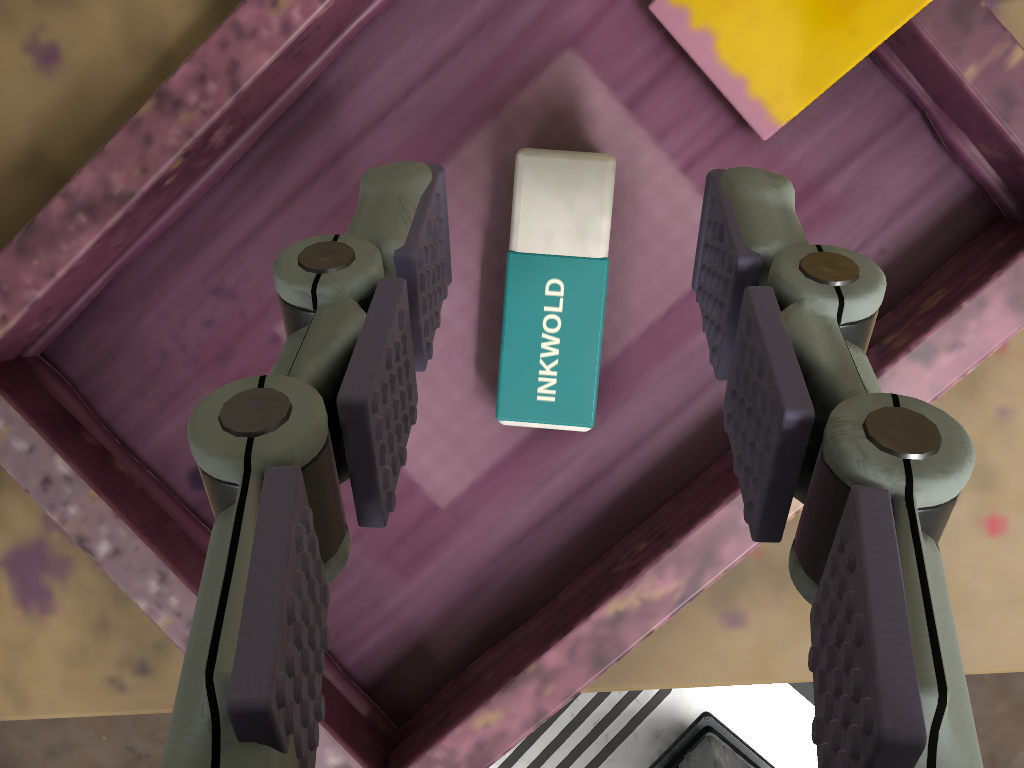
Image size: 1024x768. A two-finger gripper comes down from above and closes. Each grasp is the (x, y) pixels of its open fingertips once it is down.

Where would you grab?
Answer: [[458, 285], [654, 294]]

